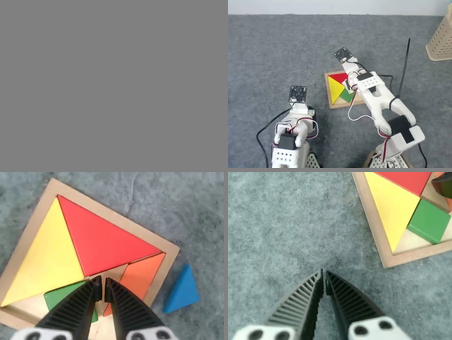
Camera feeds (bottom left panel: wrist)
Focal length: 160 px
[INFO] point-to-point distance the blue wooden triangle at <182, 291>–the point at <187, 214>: 70 millimeters.
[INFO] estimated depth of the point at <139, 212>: 142 millimeters.
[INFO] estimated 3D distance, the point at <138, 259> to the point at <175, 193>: 71 millimeters.
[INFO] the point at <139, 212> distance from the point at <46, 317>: 110 millimeters.
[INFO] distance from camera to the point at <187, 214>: 147 millimeters.
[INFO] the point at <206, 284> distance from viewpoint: 152 millimeters.
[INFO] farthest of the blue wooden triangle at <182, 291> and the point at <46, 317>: The blue wooden triangle at <182, 291>.
